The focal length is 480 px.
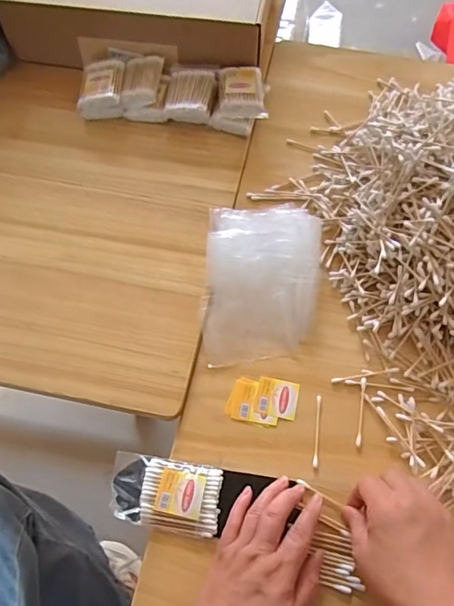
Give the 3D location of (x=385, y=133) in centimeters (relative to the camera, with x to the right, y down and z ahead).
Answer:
(18.2, -19.5, 56.2)

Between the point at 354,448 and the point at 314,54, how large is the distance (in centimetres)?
54.8

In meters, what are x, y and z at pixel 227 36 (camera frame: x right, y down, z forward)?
(0.000, -0.349, 0.645)

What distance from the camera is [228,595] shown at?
1.269 feet

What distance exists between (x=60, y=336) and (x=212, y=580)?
28.2cm

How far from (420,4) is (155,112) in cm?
126.6

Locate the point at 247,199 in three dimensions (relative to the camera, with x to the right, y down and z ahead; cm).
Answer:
(2.5, -12.8, 60.1)

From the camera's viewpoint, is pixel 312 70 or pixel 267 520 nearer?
pixel 267 520

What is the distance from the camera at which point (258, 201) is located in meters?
0.598

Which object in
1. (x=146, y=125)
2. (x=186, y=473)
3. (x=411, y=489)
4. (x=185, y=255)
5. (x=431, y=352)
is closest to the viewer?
(x=411, y=489)

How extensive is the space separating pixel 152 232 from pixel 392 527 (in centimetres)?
39.6

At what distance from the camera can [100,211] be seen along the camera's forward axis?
1.931 feet

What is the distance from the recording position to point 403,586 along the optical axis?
13.61 inches

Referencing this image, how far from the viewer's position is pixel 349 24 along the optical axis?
146.3 centimetres

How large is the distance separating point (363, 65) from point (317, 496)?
0.577 meters

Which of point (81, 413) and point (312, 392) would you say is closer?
point (312, 392)

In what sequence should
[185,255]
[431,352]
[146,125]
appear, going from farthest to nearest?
[146,125]
[185,255]
[431,352]

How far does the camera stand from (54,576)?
54.1 centimetres

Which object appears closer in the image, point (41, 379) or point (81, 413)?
point (41, 379)

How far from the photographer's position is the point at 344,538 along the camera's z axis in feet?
1.423

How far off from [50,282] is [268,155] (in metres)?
0.314

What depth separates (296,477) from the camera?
1.518ft

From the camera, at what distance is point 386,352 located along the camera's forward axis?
0.515m
